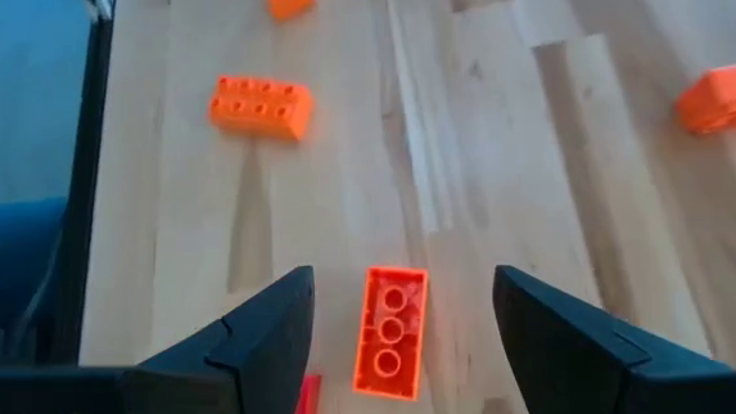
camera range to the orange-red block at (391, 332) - 21.3 centimeters
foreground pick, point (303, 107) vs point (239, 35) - point (303, 107)
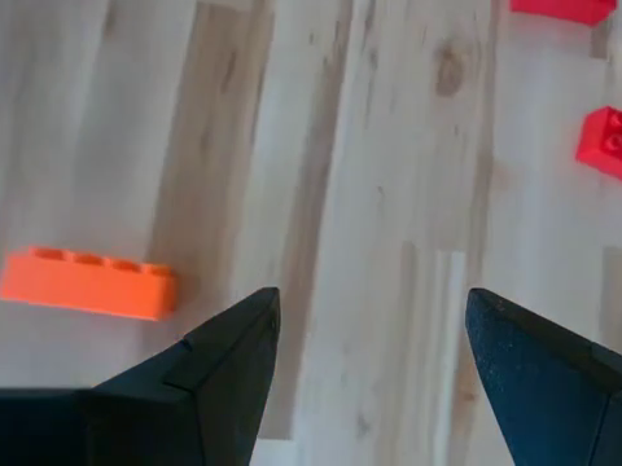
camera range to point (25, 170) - 21.9 centimeters
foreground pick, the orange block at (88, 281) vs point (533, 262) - the orange block at (88, 281)
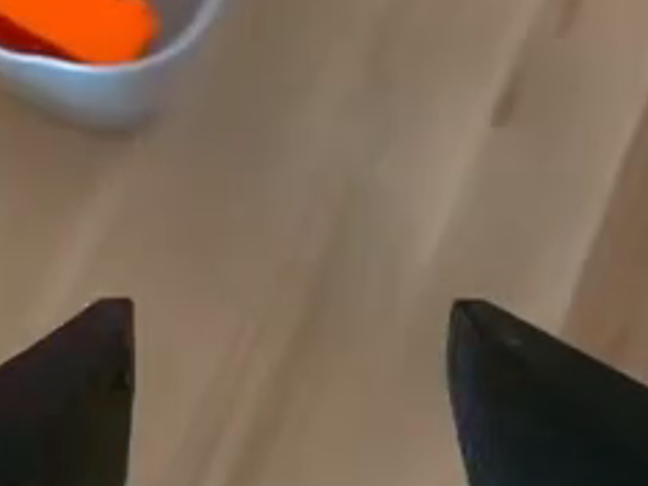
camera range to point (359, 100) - 27.5 centimeters
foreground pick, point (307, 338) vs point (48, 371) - point (48, 371)
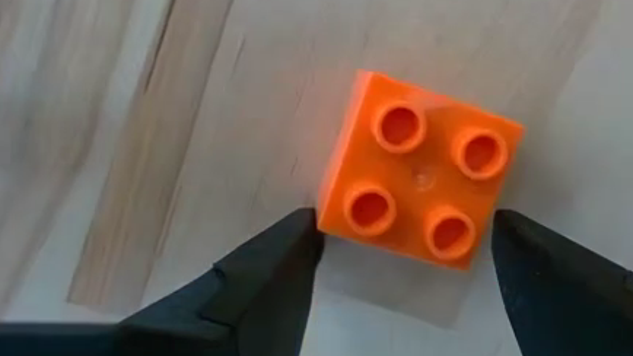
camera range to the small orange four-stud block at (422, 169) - 9.2 centimeters
